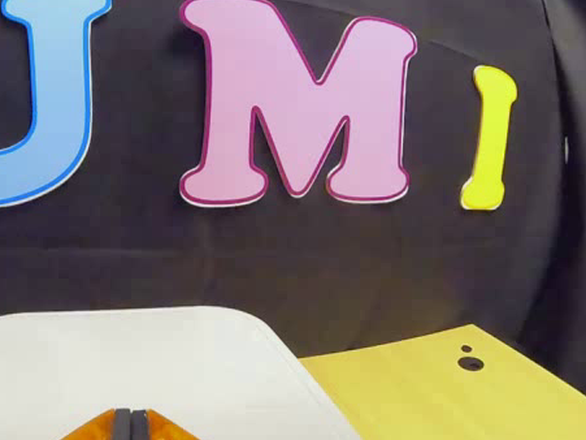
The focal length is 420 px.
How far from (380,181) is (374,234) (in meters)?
0.10

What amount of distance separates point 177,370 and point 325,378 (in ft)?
1.71

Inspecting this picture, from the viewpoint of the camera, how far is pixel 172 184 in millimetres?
507

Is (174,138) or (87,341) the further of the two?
(174,138)

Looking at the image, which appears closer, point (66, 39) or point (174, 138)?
point (66, 39)

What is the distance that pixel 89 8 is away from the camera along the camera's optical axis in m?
0.39

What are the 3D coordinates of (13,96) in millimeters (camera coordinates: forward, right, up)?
(383, -309, 173)

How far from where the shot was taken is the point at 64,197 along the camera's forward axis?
17.81 inches

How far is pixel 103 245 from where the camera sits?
0.50m

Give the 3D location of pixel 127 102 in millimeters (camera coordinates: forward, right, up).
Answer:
(448, -186, 163)

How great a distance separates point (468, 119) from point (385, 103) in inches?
7.94

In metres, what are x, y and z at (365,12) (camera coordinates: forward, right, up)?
(0.540, 0.136, 0.334)

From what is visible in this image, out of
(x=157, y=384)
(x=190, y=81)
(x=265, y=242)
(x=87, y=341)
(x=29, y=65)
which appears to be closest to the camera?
(x=157, y=384)

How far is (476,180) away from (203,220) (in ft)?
1.72

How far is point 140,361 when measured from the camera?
21.8 centimetres

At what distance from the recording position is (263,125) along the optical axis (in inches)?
20.81

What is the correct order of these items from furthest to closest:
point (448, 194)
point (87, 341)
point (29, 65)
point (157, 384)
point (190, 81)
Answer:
point (448, 194) > point (190, 81) > point (29, 65) > point (87, 341) > point (157, 384)

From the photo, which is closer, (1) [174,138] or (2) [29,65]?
(2) [29,65]

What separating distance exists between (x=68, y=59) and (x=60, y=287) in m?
0.34

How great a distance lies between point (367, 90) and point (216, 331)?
45.7 cm

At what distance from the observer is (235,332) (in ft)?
0.88

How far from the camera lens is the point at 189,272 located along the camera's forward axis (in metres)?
0.56

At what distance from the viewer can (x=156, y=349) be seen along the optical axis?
9.18 inches
